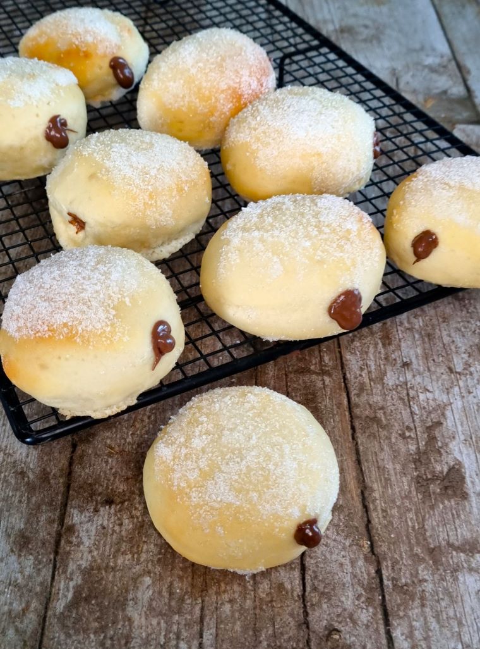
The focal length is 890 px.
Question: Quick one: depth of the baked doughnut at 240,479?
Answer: 36.5 cm

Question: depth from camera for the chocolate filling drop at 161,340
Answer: 38.9 cm

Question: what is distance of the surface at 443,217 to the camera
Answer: 43.4 cm

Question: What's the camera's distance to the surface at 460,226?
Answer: 43.0 cm

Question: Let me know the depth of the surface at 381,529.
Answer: 39.4 cm

